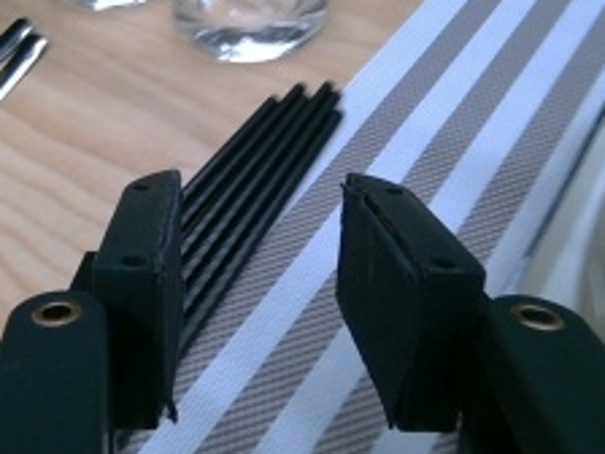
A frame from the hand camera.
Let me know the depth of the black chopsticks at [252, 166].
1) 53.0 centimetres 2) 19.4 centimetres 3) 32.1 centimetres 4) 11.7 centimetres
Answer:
2
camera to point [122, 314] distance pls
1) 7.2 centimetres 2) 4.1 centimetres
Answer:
1
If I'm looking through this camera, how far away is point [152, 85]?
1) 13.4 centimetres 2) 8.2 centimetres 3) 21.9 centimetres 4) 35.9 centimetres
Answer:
3
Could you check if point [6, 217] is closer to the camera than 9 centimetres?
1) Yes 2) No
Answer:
2
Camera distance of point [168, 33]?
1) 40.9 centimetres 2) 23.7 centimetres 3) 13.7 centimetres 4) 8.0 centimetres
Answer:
2
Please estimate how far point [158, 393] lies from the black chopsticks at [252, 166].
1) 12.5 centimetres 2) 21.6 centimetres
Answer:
1
